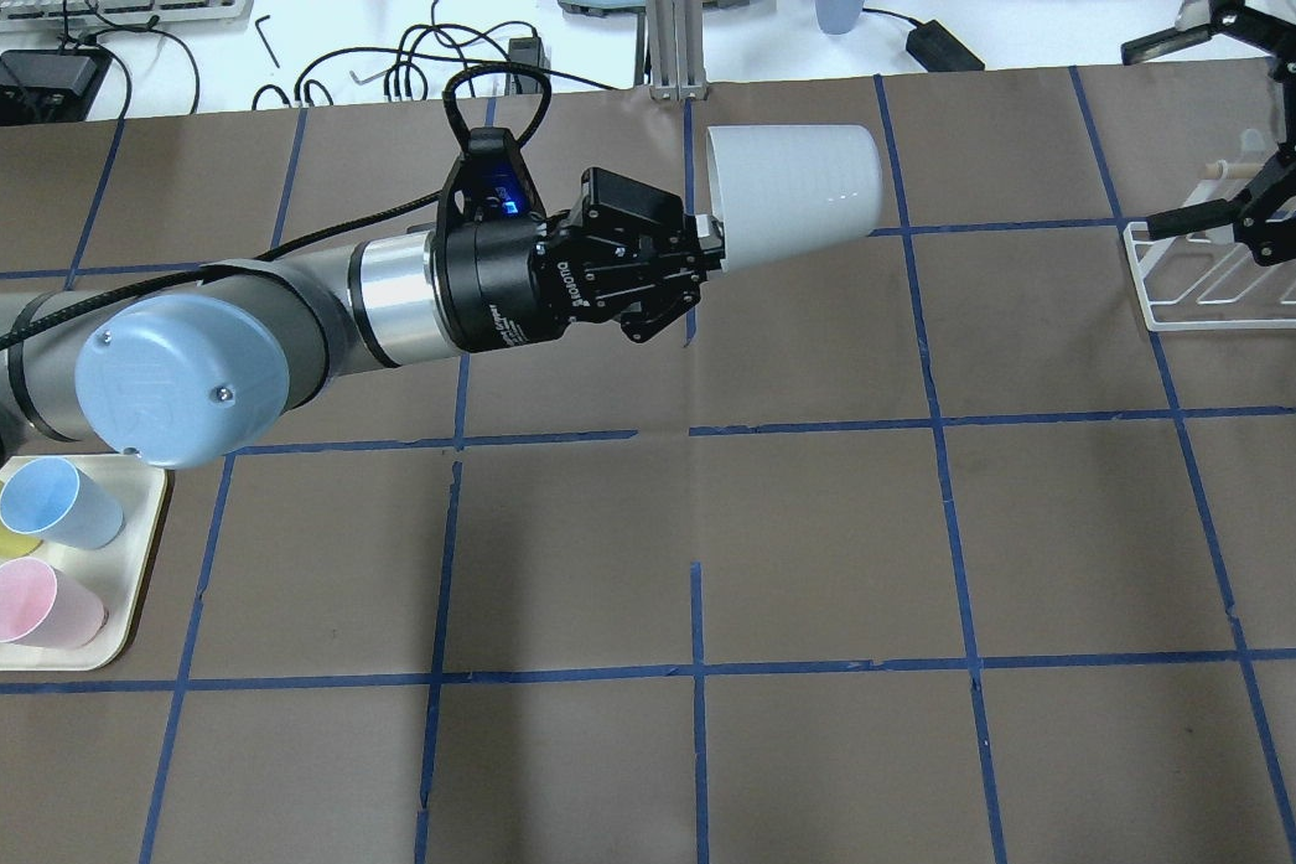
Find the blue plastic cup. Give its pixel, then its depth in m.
(51, 498), 0.850 m
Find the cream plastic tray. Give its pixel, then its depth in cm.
(118, 572), 85.2 cm
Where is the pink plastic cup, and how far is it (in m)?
(20, 600), 0.805 m
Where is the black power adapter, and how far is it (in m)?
(934, 46), 1.155 m
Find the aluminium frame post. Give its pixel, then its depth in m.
(677, 48), 0.997 m
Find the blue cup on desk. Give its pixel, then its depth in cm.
(835, 16), 117.9 cm
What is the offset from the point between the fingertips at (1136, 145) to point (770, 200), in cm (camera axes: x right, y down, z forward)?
-19.1, 3.2, -1.5
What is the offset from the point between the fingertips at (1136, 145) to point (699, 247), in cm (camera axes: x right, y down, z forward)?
-22.5, 4.3, 4.0
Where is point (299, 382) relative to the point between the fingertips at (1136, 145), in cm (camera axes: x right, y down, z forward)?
-43.1, 12.3, -0.4
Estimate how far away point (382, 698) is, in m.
0.79
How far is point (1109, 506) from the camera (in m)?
0.83
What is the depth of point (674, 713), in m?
0.77
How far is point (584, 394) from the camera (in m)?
0.91
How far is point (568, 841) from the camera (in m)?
0.73
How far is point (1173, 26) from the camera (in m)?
0.41
